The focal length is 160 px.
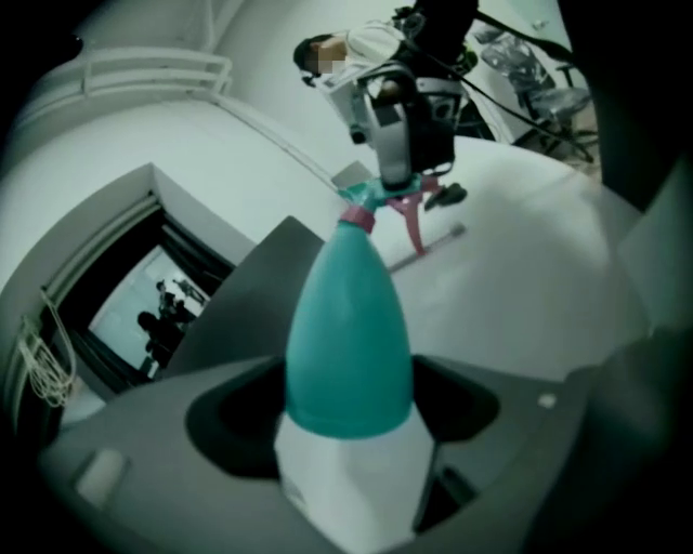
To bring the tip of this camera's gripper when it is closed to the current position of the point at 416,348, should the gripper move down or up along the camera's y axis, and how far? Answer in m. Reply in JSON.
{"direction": "down", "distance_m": 0.030}

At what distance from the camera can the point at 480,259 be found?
16.7cm

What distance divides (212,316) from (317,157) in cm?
154.9

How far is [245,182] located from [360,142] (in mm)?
830

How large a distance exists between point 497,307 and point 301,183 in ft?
4.19

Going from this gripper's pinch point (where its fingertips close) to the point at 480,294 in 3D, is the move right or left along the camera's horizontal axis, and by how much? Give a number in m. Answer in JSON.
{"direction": "right", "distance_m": 0.134}

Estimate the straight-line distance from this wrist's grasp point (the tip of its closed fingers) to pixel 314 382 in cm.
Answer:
5.3

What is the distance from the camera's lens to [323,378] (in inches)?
2.44

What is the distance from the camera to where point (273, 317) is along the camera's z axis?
0.35m

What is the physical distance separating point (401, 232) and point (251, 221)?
2.028 feet

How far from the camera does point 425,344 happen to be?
16.8 cm

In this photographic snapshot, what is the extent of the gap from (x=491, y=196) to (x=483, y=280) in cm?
16.1

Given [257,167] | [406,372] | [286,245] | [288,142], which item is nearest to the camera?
[406,372]

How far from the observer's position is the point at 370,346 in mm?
65

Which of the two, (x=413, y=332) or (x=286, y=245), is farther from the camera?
(x=286, y=245)

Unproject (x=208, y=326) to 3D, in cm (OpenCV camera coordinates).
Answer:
(-26.8, 9.4, 25.1)

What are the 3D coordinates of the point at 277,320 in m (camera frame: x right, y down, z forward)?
(-0.162, 0.101, 0.354)

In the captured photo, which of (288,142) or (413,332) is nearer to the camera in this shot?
(413,332)

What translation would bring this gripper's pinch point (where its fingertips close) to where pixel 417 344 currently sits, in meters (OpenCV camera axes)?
(0.074, 0.026, 0.065)

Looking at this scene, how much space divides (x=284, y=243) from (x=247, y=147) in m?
1.04

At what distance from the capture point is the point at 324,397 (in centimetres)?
6.0

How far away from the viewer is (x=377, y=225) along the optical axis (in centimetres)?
53.3

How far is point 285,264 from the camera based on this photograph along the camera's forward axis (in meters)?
0.43

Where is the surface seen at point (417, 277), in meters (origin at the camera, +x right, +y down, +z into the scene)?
(0.108, 0.000, 0.241)

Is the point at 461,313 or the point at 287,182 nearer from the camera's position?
the point at 461,313

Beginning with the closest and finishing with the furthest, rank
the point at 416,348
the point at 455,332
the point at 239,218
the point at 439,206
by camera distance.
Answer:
the point at 455,332 < the point at 416,348 < the point at 439,206 < the point at 239,218

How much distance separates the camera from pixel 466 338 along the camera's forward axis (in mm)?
134
